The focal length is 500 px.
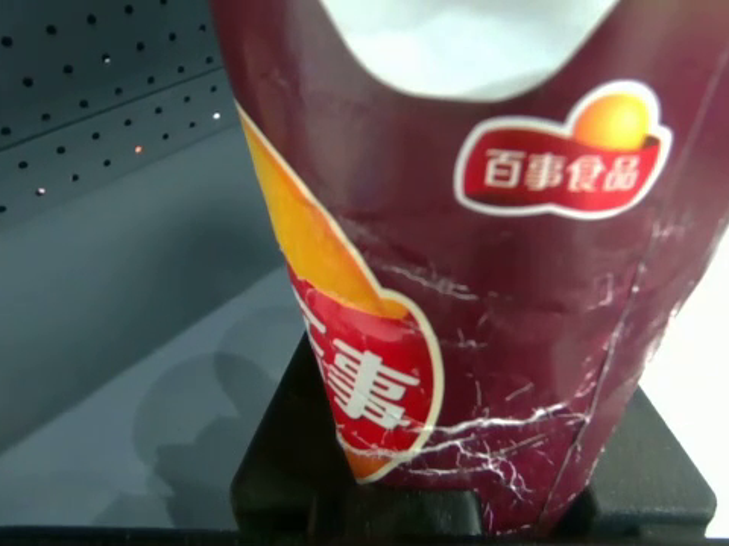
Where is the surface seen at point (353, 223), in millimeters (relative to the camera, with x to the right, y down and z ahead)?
(-1, -4, 45)

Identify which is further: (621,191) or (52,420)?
(52,420)

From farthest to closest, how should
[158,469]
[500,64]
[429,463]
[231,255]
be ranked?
[231,255], [158,469], [429,463], [500,64]

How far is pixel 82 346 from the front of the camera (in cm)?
29.3

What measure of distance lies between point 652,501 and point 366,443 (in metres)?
0.039

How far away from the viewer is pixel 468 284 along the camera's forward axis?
0.045 metres

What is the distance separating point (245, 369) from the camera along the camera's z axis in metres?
0.296

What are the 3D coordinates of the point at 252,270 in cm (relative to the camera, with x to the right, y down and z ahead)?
(-7.6, -0.1, 34.8)

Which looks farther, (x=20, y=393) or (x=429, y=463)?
(x=20, y=393)

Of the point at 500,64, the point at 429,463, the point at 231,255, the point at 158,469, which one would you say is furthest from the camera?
the point at 231,255

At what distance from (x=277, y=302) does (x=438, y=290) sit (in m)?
0.294

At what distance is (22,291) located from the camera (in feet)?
1.022

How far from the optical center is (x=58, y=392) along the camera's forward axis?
0.273m

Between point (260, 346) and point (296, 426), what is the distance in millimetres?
239

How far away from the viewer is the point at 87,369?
0.931 ft

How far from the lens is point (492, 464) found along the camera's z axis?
0.194 feet

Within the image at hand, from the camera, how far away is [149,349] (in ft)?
0.975

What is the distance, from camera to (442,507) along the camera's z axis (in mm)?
63

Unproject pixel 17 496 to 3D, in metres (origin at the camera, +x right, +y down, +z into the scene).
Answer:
(-0.159, 0.103, 0.237)

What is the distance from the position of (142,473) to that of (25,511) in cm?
4.8

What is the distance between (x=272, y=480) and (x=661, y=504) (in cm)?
5.2

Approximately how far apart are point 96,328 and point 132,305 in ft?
0.078
